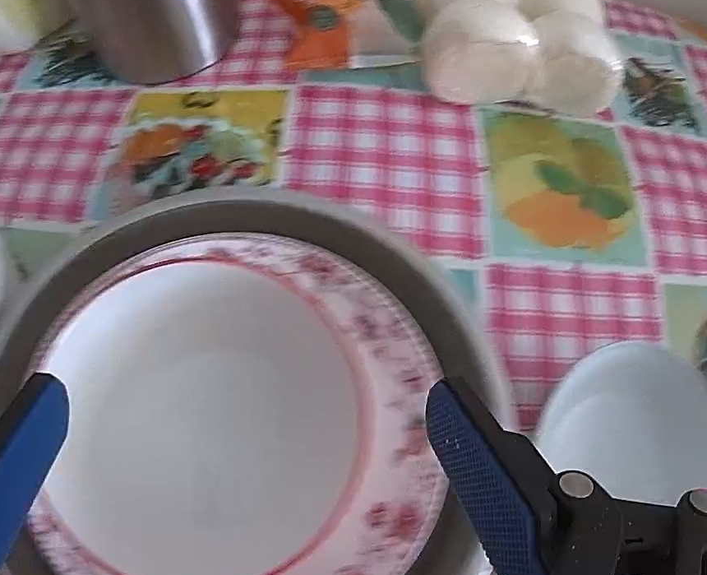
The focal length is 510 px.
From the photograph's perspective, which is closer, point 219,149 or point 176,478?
point 176,478

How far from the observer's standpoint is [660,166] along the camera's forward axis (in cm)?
32.4

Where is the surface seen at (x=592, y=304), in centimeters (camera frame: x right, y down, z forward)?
(14.5, 1.3, 28.2)

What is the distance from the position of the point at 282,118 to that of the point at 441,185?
0.375ft

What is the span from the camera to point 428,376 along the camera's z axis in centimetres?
20.5

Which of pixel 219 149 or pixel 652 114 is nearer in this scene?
pixel 219 149

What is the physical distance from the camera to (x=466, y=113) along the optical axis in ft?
1.075

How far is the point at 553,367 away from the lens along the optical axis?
266mm

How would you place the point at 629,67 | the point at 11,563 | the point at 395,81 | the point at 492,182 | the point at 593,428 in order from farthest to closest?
1. the point at 629,67
2. the point at 395,81
3. the point at 492,182
4. the point at 593,428
5. the point at 11,563

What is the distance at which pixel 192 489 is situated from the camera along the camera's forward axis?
0.638ft

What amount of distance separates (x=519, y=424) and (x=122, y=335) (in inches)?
7.89

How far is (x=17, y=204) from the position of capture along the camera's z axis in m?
0.284

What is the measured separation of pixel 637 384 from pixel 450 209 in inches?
5.90

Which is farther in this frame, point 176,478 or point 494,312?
point 494,312

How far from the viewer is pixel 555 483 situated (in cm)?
8.1

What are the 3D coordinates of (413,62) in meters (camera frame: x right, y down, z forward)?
(0.047, -0.153, 0.325)

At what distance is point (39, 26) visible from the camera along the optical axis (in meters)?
0.321

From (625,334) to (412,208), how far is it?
6.06 inches

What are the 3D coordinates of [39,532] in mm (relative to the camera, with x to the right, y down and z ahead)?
(-121, 106, 161)

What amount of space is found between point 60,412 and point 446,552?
0.497 feet

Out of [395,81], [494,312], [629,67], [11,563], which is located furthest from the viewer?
[629,67]

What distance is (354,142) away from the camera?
0.314m

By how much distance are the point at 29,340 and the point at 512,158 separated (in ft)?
0.984
